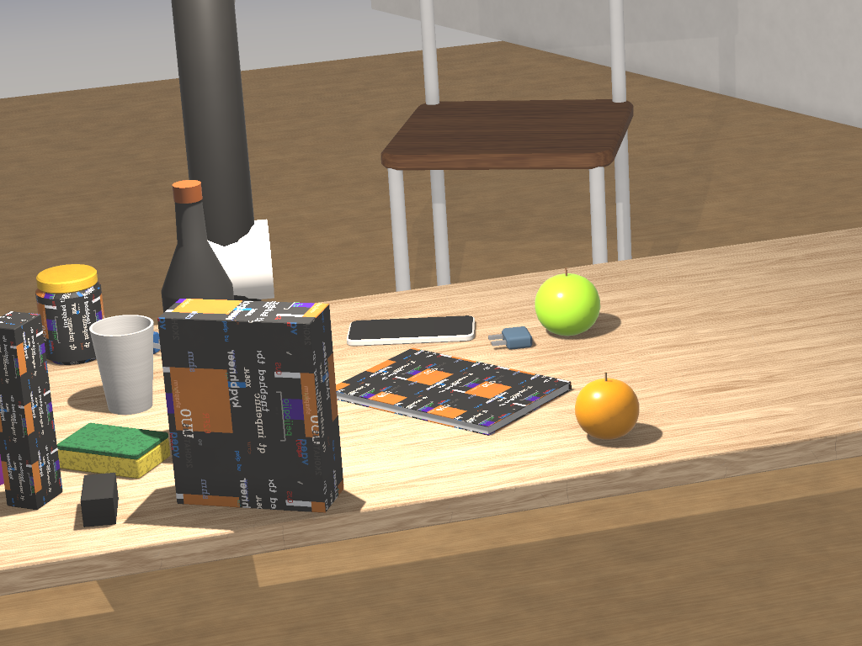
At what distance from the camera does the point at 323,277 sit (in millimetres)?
5008

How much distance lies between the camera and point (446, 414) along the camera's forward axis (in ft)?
8.114

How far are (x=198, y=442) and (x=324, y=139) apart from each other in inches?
155.38

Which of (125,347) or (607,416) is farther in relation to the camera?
(125,347)

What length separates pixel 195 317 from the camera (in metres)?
2.238

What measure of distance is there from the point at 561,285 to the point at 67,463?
643 mm

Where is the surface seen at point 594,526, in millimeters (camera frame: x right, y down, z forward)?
(268, 333, 3676)

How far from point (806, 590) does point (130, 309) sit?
1966mm

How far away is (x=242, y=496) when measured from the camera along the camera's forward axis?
2287 mm

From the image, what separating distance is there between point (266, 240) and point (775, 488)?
145.8 cm

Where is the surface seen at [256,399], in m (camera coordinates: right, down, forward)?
(-0.175, 0.077, 2.245)

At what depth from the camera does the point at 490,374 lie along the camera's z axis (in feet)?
8.468

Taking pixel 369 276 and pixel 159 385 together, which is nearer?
pixel 159 385

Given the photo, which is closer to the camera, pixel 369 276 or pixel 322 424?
pixel 322 424

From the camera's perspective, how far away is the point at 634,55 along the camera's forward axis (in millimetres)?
6679

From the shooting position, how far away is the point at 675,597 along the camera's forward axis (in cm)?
341.4

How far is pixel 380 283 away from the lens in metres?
4.943
